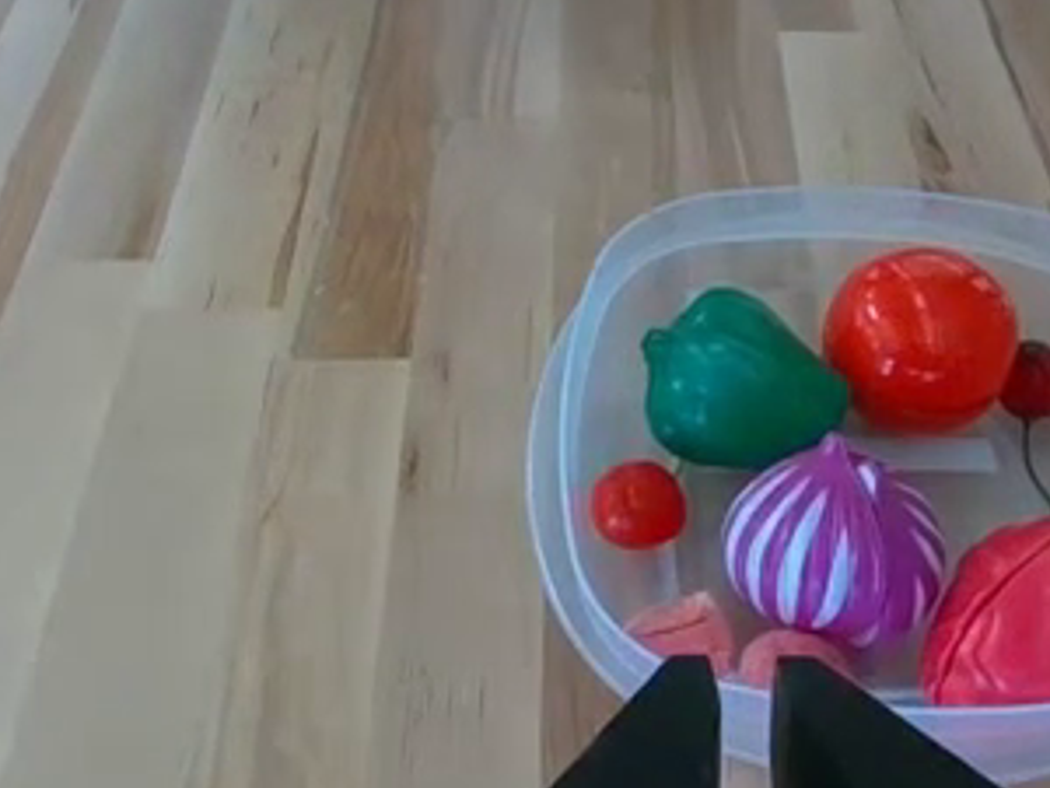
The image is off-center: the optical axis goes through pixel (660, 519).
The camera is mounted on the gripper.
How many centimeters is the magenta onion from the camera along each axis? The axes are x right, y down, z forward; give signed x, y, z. (4.3, 0.7, 28.2)
